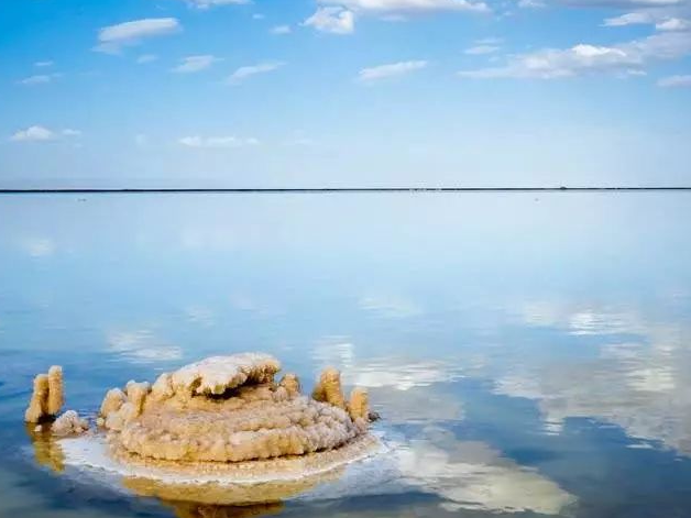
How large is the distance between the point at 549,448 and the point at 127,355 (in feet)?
29.7

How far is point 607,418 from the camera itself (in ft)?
44.7

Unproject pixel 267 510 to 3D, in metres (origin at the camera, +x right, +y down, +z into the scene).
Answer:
(-0.77, 2.50, 9.94)

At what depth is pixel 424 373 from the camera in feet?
55.2

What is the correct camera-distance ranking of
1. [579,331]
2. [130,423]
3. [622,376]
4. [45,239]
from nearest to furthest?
1. [130,423]
2. [622,376]
3. [579,331]
4. [45,239]

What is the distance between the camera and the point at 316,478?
35.9 ft

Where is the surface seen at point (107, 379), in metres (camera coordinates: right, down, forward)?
(-3.88, 1.97, 16.39)

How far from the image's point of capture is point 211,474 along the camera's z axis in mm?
10955

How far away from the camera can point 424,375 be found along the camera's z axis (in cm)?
1663

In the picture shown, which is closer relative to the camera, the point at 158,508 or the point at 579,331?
the point at 158,508

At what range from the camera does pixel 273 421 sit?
1177 centimetres

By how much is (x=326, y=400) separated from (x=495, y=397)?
2.85 m

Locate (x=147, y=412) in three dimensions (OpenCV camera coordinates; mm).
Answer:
(-2455, 1918, 12500)

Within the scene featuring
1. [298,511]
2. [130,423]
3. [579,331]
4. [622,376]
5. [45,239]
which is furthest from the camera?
[45,239]

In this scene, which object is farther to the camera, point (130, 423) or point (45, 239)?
point (45, 239)

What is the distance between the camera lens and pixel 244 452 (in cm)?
1134

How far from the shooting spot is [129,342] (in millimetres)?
19936

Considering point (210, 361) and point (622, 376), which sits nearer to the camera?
point (210, 361)

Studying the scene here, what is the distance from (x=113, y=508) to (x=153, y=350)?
30.2 feet

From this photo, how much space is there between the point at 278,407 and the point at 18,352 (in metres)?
8.56

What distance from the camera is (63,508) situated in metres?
10.0

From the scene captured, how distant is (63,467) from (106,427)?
1688 millimetres

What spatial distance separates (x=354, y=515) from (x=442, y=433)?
330 centimetres
